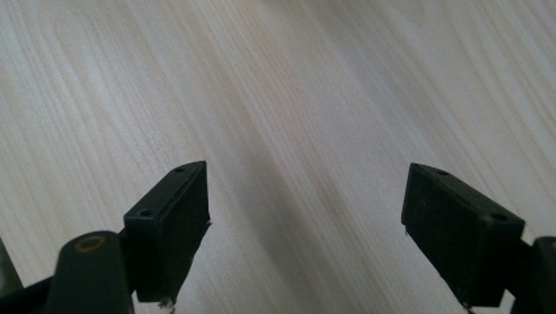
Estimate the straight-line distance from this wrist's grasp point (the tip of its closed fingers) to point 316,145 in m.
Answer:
0.039

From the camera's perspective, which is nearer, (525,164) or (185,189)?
(185,189)

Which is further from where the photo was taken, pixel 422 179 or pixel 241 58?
pixel 241 58

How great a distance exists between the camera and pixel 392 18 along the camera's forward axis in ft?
0.507

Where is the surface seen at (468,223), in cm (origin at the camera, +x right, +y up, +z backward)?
(4.7, -1.6, -7.0)

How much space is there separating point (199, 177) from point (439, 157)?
12.5cm

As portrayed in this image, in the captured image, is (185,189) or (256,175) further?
(256,175)

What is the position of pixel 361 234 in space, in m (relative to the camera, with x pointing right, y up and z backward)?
(0.042, -0.040, -0.144)

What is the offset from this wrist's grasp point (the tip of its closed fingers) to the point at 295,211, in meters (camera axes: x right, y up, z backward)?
(0.000, -0.021, -0.032)

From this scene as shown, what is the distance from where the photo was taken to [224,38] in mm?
151

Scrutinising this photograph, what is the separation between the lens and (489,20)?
0.156 m

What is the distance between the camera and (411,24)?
0.155 meters

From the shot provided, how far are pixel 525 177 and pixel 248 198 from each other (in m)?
0.146

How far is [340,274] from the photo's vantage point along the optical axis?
5.59 inches

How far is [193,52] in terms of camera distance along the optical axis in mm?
150

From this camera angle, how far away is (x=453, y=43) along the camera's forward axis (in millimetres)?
155

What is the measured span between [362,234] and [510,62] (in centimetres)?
12.5

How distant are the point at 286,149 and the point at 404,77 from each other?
2.94 inches

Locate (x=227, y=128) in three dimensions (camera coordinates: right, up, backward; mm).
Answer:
(-26, 14, -147)

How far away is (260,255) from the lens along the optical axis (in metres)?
0.142

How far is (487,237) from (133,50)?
167mm

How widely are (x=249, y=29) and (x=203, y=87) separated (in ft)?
0.130

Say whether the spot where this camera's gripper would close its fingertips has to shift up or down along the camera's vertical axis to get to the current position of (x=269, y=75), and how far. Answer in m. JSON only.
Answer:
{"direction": "up", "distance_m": 0.050}

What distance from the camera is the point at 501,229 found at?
6.4cm

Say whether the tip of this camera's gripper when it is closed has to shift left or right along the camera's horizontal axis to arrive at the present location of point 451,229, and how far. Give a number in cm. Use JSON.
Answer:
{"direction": "right", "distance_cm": 3.8}
